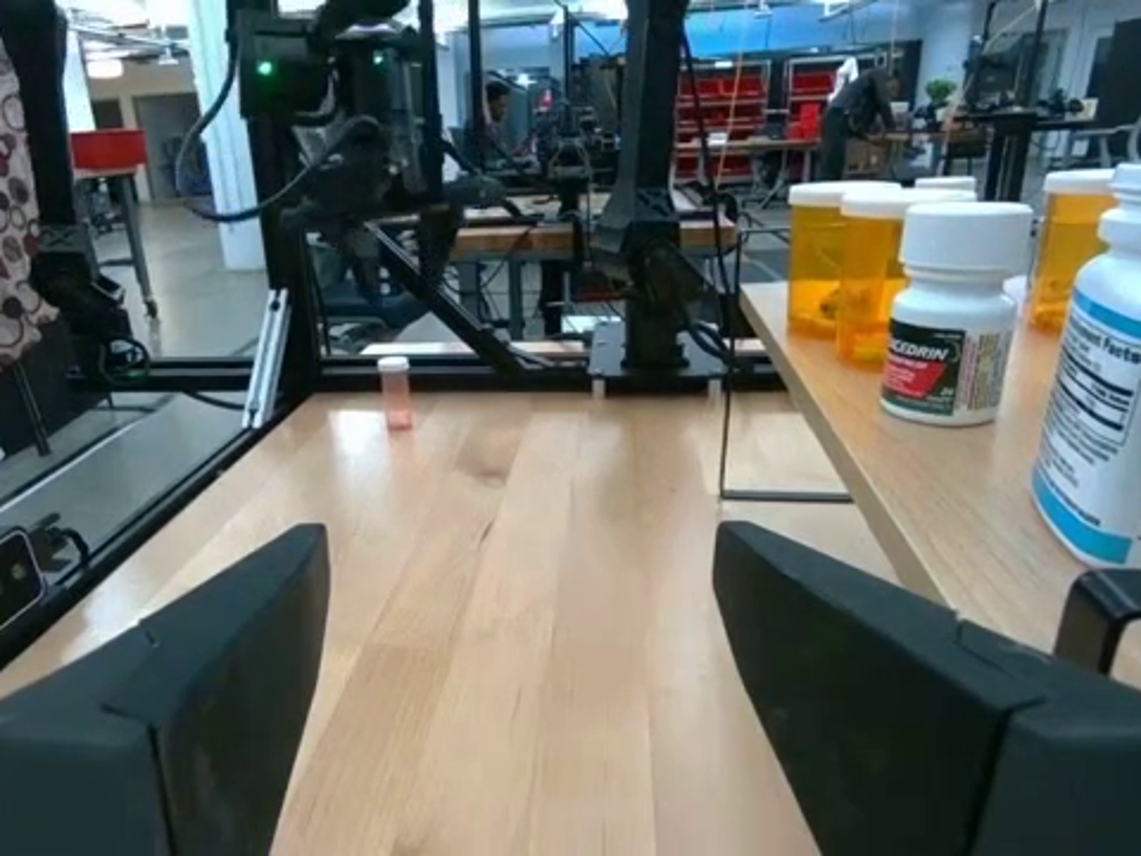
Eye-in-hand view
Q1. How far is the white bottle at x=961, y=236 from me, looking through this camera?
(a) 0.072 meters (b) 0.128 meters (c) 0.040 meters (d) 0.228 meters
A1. d

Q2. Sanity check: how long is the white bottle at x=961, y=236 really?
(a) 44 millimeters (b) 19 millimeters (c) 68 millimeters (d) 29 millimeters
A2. c

